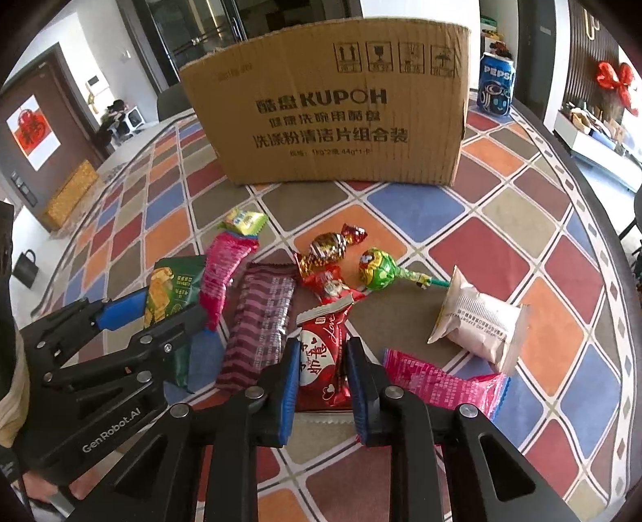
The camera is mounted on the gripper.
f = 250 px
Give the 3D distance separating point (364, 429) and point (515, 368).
12.0 cm
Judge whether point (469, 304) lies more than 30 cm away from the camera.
nope
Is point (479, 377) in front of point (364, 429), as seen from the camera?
nope
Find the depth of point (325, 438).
11.4 cm
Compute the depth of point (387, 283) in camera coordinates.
15.1 cm
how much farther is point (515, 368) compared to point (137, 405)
4.8 cm
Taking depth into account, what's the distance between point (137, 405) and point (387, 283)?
14.6 cm
